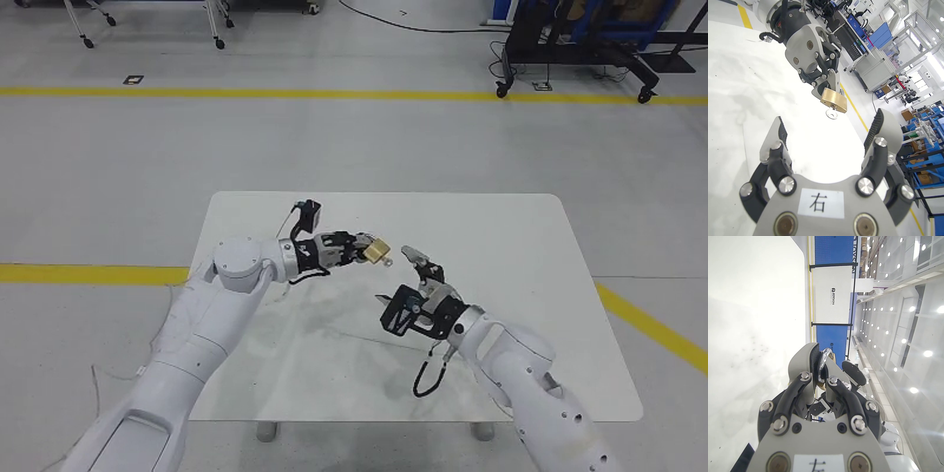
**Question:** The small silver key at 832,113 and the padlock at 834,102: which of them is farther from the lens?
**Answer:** small silver key

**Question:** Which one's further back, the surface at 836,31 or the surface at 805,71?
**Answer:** surface at 836,31

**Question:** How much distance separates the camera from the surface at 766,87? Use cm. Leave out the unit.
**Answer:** 32.5

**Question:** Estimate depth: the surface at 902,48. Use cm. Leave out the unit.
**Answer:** 259.5

